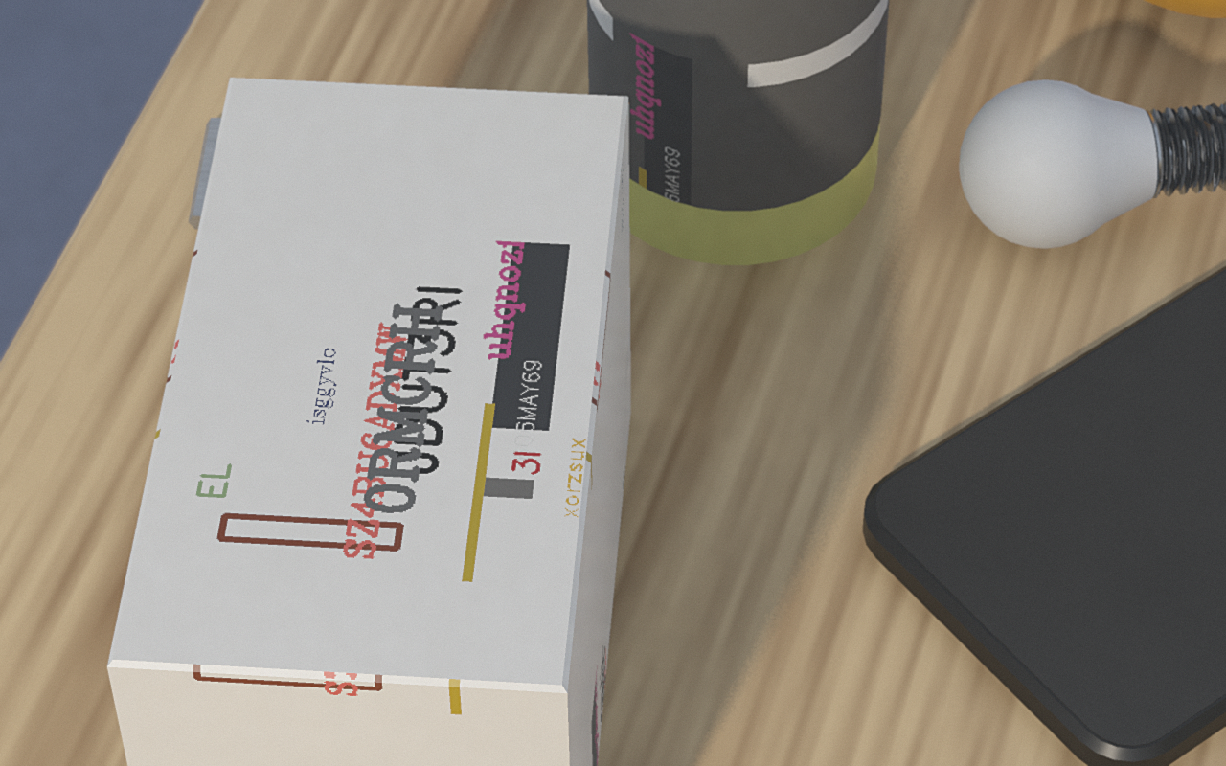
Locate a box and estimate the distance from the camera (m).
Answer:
[388, 438], 0.517 m

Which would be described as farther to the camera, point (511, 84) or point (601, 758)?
point (511, 84)

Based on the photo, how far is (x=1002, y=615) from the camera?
586mm

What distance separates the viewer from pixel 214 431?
51.8cm

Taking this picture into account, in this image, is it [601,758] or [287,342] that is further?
[601,758]

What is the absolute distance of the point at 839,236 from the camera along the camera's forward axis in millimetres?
654

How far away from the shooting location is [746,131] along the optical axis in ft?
2.04

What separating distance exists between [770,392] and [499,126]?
3.74 inches

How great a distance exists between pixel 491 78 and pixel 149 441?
11.0 centimetres

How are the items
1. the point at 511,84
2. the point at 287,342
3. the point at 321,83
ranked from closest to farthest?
the point at 287,342 → the point at 321,83 → the point at 511,84

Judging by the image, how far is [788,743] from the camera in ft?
1.90

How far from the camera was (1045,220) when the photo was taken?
24.90 inches

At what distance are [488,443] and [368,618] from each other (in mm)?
36

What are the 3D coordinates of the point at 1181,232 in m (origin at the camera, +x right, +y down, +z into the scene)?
(0.108, -0.029, 0.653)

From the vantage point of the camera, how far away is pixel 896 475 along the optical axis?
606 millimetres

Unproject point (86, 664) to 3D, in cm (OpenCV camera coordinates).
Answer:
(-9.0, 4.8, 59.1)

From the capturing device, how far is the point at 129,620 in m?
0.49
